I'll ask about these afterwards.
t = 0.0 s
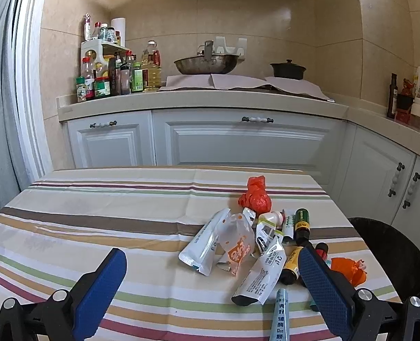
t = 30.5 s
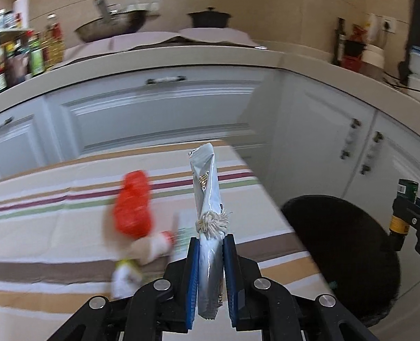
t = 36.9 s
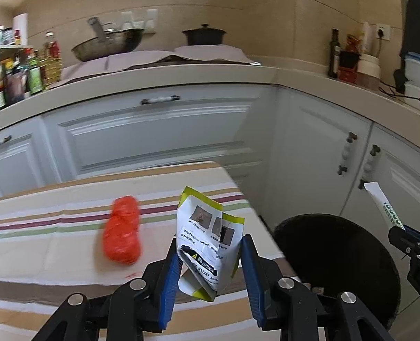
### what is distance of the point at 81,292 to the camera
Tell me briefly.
Depth: 6.6 inches.

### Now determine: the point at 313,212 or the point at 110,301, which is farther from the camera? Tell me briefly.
The point at 313,212 lies farther out.

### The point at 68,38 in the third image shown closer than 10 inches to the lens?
No.

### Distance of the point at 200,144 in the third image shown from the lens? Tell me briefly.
The point at 200,144 in the third image shown sits about 28.7 inches away.

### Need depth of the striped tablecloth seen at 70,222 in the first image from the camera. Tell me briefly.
Its depth is about 12.2 inches.

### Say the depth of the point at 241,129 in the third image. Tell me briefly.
About 29.4 inches from the camera.

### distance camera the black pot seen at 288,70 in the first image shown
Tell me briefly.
It's about 36.2 inches away.

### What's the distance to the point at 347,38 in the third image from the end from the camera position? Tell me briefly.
It's 30.4 inches away.

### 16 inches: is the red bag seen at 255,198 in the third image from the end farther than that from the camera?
No.

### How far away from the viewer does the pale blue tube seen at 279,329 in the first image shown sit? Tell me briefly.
Roughly 5.9 inches.

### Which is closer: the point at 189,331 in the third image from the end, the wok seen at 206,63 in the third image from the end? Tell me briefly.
The point at 189,331 in the third image from the end is the nearer one.

